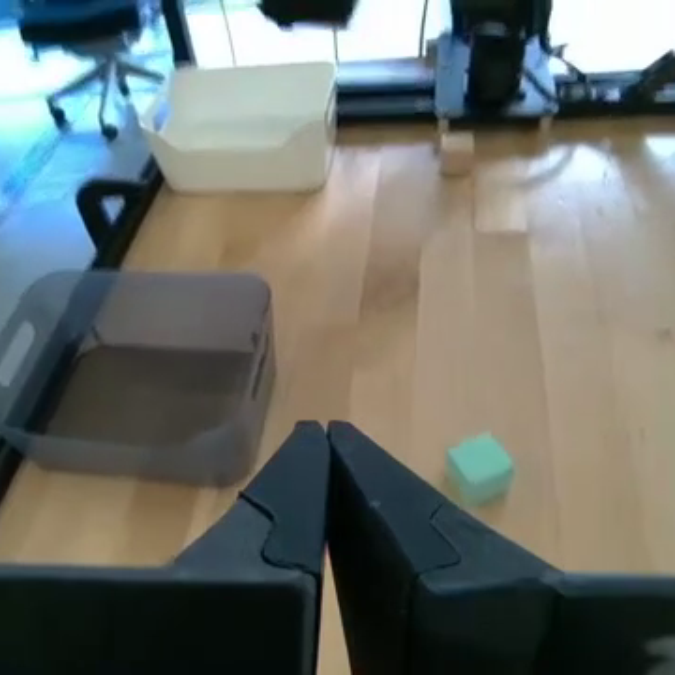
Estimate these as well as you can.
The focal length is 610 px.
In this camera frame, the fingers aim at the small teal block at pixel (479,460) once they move down.
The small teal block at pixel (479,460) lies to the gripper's right.
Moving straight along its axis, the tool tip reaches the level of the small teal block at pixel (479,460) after 237 mm.
